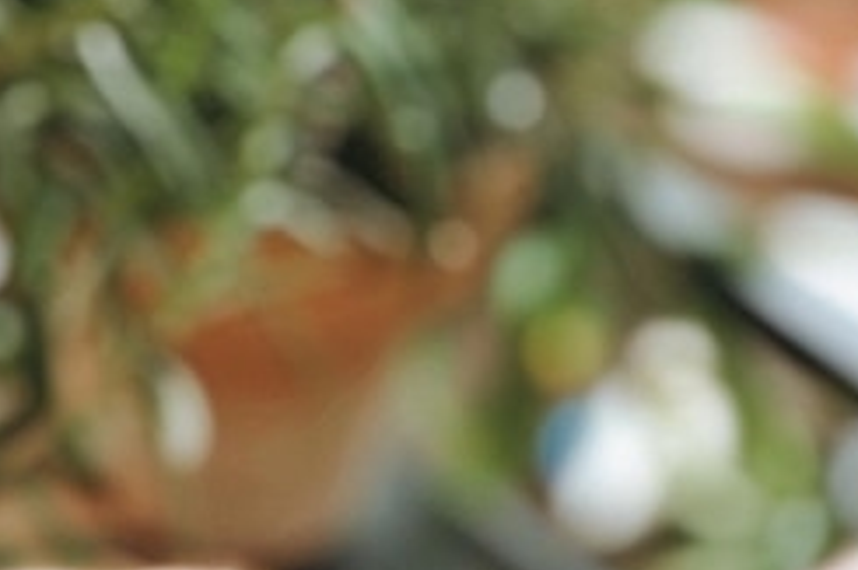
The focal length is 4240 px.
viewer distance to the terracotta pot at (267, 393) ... 121 centimeters.
